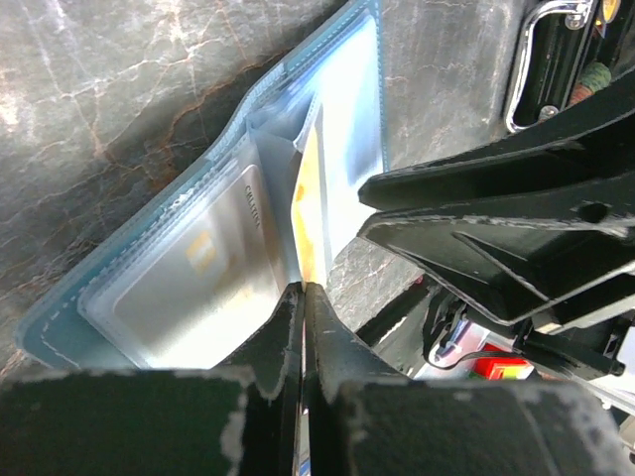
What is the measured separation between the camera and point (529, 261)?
177mm

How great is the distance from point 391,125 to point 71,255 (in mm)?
159

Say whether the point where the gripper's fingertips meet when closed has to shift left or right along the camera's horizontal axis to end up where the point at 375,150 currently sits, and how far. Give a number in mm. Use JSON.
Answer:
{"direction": "right", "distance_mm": 31}

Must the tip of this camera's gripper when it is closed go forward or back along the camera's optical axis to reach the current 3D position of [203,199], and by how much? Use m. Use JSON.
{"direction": "back", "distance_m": 0.036}

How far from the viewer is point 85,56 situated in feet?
0.307

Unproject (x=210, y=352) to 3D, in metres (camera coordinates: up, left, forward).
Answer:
(-0.035, 0.033, 0.132)

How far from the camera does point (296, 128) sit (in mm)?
132

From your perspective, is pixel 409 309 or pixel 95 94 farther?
pixel 409 309

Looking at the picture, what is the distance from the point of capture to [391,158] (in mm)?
230

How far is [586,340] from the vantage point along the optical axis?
38.5 cm

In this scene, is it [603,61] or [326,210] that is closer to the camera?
[326,210]

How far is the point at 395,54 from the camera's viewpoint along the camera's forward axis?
0.195 metres

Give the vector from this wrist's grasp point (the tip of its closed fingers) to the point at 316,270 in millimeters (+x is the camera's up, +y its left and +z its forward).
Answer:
(7, -4, 6)

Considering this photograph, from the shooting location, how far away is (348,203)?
192mm

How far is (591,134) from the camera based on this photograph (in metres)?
0.163

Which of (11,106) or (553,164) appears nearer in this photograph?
(11,106)

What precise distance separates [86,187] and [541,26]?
0.343 meters

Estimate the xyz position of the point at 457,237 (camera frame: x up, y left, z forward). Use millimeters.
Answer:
(0, -55, 169)

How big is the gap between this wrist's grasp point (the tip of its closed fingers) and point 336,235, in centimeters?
4.4

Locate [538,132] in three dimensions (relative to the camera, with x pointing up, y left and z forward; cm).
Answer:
(4.3, -8.9, 17.3)

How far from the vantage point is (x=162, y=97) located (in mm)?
112

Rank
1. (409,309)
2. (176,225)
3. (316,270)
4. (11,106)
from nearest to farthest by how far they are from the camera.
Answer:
(11,106), (176,225), (316,270), (409,309)

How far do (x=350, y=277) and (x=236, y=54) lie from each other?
0.148 m

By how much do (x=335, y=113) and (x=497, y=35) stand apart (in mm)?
194

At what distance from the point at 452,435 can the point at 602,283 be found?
176mm

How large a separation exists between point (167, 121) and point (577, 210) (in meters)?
0.135

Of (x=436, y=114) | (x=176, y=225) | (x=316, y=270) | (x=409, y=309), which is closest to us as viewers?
(x=176, y=225)
